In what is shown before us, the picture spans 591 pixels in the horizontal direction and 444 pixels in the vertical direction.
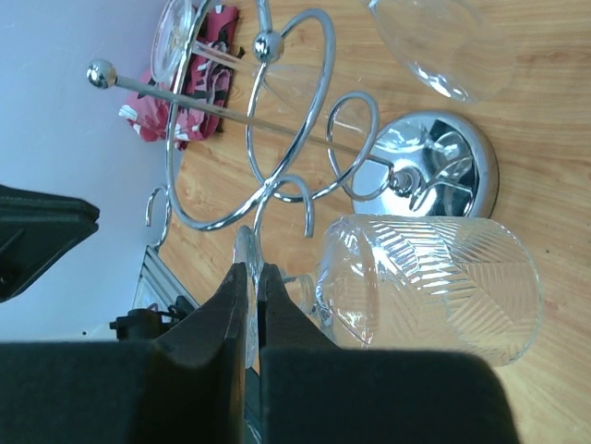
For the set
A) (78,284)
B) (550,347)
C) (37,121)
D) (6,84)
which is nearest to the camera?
(550,347)

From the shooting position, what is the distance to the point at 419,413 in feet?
0.102

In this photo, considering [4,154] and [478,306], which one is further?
[4,154]

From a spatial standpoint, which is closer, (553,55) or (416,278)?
(416,278)

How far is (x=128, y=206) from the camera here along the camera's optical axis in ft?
2.737

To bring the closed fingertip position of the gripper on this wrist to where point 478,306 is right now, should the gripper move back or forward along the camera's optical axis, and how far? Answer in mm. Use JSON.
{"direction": "forward", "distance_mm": 25}

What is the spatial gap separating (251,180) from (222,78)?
19.8 cm

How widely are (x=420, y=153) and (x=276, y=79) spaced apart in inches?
11.66

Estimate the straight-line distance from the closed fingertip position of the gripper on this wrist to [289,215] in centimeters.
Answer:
38.9

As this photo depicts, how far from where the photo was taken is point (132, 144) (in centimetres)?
79.4

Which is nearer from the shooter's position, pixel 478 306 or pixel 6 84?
pixel 478 306

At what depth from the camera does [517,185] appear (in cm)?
33.0

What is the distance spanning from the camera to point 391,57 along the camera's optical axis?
0.437 meters

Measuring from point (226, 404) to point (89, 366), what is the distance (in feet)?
0.120

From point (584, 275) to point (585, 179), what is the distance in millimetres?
68

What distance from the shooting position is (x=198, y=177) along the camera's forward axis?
0.744m

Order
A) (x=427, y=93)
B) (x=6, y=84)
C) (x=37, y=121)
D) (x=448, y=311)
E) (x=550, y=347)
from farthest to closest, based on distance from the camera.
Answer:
(x=37, y=121) > (x=6, y=84) > (x=427, y=93) > (x=550, y=347) > (x=448, y=311)

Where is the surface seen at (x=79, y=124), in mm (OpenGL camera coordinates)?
(-407, 184, -723)

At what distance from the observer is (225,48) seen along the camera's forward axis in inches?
26.70

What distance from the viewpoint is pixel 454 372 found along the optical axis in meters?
0.033

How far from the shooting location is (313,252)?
496 millimetres

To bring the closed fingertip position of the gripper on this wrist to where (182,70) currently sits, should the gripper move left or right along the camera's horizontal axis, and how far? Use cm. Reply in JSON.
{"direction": "left", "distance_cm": 6.7}

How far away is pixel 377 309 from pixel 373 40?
0.383 metres

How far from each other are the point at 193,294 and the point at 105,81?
0.579 metres

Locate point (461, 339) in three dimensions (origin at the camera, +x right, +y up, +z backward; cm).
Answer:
(7.0, -5.0, -17.2)

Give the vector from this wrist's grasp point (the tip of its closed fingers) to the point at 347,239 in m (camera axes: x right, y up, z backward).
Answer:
(0.038, 0.011, -0.036)

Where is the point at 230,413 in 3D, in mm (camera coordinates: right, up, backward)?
(-11, -33, -67)
